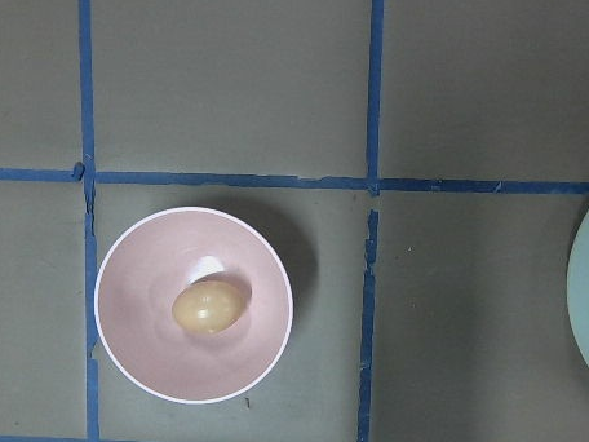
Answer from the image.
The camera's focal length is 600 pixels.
Input: For this image, determine the depth of pixel (578, 172).
Output: Roughly 0.493m.
Input: So how far away from us is pixel (168, 300) in this picture?
Output: It's about 0.510m away.
Input: In this picture, how far from the camera is pixel (395, 441)?
Output: Depth: 0.514m.
Input: Determine whether pixel (53, 283) is located at a distance greater than 1m from the camera. (Y/N)
Output: N
Input: So how far away from us is pixel (75, 53) in this picture?
Output: About 0.506m from the camera.
Input: Pixel (200, 273) is how far from the camera?
Output: 0.509m, roughly.
Input: depth of pixel (158, 75)
Output: I'd estimate 0.504m.
Input: Estimate the real-world distance between pixel (578, 172) and pixel (168, 300).
Output: It's about 0.360m.
